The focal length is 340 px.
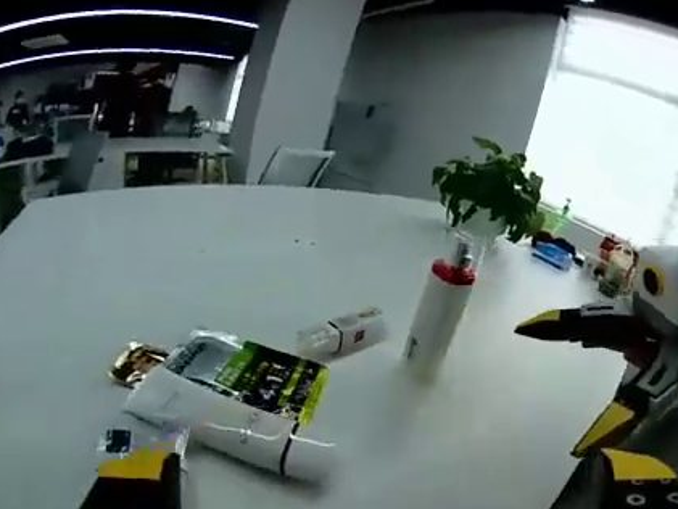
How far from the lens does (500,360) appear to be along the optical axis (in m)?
0.42

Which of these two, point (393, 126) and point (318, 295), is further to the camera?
point (393, 126)

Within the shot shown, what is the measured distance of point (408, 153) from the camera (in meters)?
3.17

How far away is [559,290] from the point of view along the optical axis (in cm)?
79.2

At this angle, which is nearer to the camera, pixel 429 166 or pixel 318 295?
pixel 318 295

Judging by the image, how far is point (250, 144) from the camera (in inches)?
109.22

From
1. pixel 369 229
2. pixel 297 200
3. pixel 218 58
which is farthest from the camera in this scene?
pixel 218 58

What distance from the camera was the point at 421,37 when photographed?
296.7 centimetres

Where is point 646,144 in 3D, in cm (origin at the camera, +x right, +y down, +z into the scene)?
(201.6, -87.4, 151.3)

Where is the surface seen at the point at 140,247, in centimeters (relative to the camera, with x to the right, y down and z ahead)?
(-36.4, -2.6, 54.7)

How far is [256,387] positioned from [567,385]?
1.360 feet

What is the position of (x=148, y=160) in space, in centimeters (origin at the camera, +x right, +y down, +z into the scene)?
(-188.4, -97.5, 289.1)

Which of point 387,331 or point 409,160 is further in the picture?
point 409,160

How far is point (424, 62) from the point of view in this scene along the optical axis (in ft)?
9.68

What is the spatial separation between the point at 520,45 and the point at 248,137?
8.012ft

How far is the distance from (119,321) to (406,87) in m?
3.43

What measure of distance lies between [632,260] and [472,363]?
91.0 cm

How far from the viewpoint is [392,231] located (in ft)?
3.08

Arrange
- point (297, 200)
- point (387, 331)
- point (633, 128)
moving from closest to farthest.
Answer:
point (387, 331)
point (297, 200)
point (633, 128)

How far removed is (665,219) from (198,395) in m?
2.57

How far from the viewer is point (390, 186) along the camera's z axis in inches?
132.47

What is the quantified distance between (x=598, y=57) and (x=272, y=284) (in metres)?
2.81

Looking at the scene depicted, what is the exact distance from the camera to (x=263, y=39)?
2633 mm
